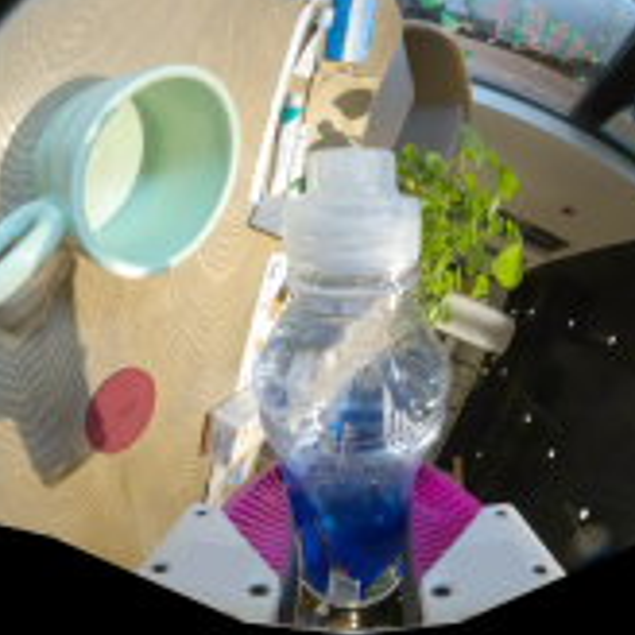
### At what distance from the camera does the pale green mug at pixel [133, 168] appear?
~177 mm.

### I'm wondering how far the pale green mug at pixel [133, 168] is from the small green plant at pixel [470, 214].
~373 mm.

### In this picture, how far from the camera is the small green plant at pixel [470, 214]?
~381 mm.

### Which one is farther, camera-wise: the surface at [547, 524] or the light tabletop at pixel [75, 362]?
The surface at [547, 524].

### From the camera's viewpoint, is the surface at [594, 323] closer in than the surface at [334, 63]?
No.

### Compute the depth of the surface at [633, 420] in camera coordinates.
~1800 mm.

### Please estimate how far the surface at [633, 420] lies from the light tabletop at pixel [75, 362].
~3376 mm.

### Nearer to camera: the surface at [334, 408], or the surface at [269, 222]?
The surface at [334, 408].

